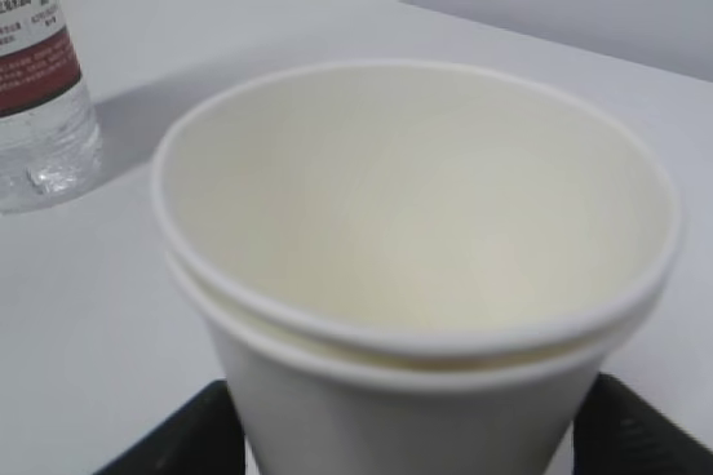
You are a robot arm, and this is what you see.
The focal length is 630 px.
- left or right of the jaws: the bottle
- Left.
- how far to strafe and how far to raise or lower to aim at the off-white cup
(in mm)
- Right by 2 mm; up by 24 mm.
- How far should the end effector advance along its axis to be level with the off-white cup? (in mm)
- Approx. 30 mm.
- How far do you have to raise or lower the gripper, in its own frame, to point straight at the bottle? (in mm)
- Up by 29 mm.
